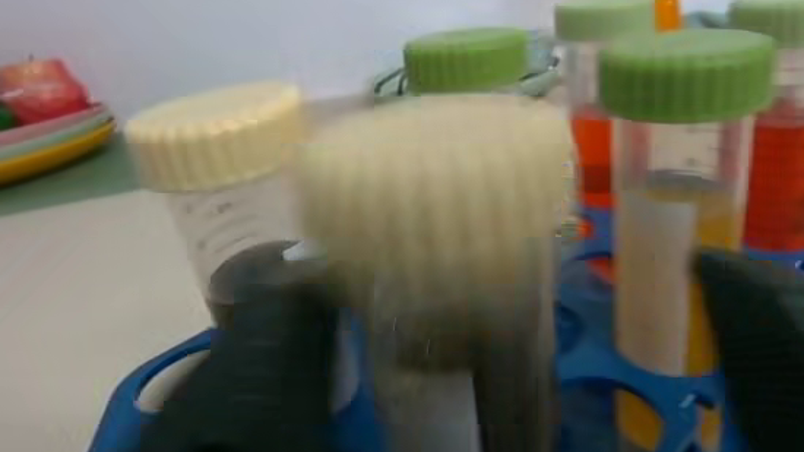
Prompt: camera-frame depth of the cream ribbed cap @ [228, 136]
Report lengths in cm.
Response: Looks like 10.8 cm.

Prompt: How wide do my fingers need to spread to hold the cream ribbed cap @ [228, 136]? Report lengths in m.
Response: I'd estimate 0.032 m.

